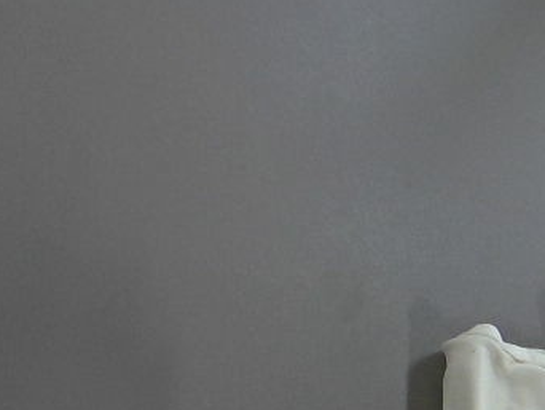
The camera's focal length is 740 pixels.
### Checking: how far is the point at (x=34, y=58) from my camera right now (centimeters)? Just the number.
26.0

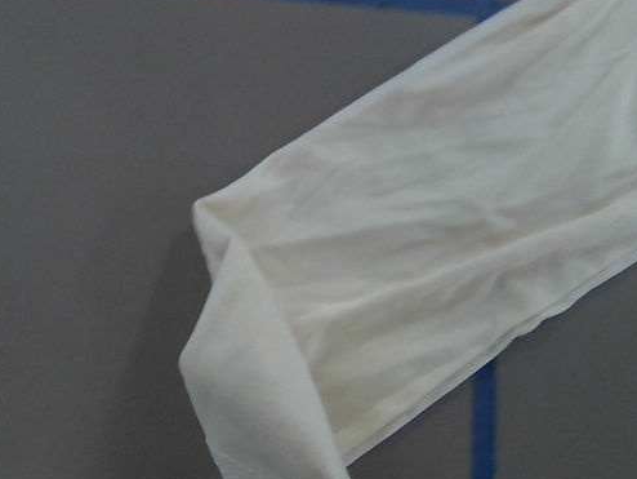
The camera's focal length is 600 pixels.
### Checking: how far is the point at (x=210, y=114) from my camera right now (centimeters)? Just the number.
26.2

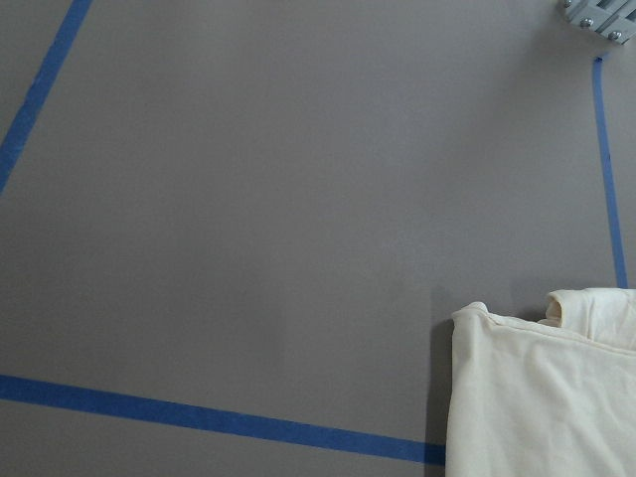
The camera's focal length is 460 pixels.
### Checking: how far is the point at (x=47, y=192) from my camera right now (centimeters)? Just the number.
23.2

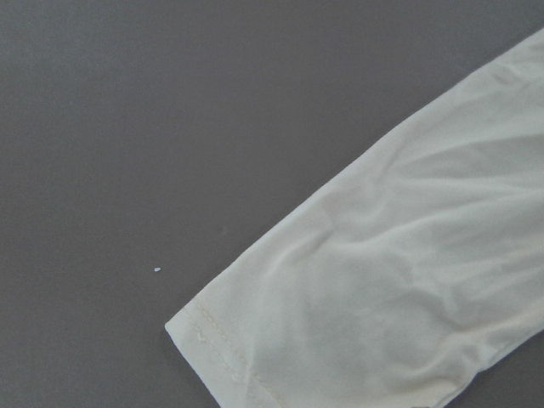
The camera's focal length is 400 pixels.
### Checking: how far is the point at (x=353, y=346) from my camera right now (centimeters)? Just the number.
17.2

